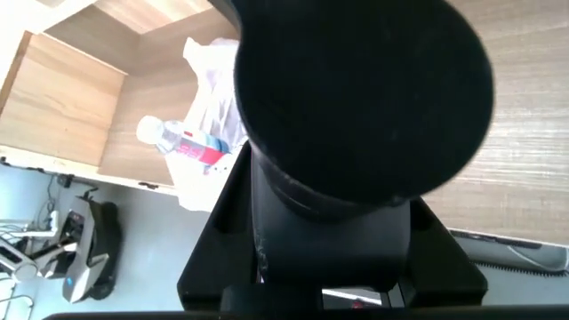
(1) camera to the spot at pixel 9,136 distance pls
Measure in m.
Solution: ~0.713 meters.
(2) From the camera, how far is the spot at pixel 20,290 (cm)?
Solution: ~220.6 centimeters.
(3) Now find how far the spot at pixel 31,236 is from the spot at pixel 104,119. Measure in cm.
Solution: ~214.9 centimeters.
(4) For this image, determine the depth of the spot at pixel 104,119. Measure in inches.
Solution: ~34.2 inches.
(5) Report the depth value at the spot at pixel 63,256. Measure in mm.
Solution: ~1729 millimeters.
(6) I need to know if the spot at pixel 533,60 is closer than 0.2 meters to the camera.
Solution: No.
